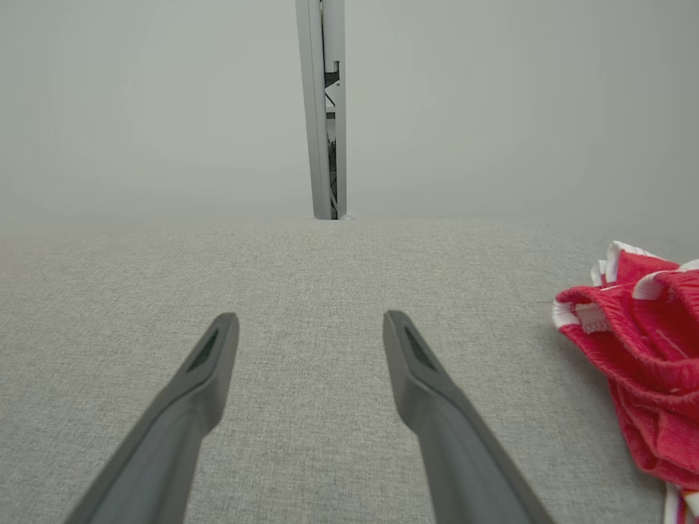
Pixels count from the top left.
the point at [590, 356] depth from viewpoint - 20 cm
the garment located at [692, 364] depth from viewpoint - 15 cm
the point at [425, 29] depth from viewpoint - 48 cm
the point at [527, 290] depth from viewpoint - 28 cm
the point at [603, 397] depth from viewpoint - 21 cm
